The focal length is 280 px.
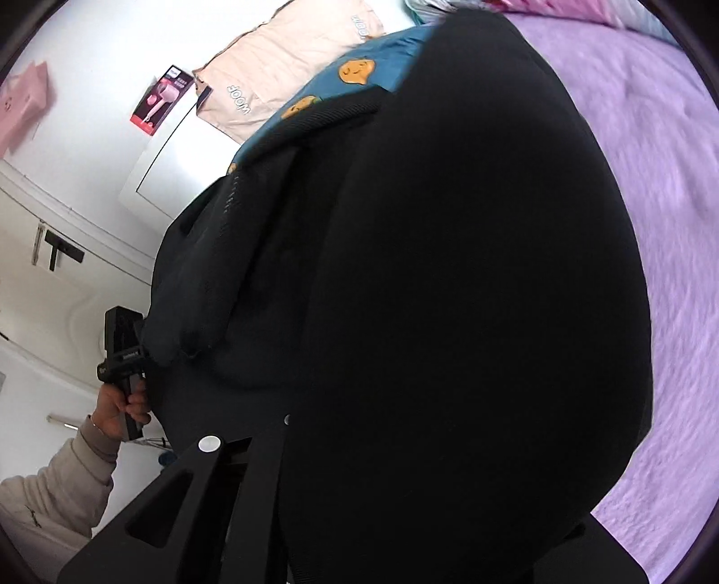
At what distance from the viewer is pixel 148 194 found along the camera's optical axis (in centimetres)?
69.2

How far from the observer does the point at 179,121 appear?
0.612 metres

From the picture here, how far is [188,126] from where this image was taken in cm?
63.1

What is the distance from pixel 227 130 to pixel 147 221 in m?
0.468

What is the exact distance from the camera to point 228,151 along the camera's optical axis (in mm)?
718

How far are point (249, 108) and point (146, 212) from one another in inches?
20.65

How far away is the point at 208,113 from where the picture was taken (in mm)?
579

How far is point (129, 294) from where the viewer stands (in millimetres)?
911

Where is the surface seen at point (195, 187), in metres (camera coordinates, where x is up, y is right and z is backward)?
(0.376, -0.509, -0.739)

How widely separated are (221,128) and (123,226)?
55.1cm

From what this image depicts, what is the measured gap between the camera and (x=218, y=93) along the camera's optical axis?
0.554 metres

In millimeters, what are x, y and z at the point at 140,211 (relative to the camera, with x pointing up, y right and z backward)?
(329, -761, -742)

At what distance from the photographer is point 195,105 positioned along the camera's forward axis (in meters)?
0.571

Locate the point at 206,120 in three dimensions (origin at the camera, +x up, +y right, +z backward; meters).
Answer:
(0.528, -0.425, -0.591)

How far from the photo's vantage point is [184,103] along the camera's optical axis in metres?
0.590
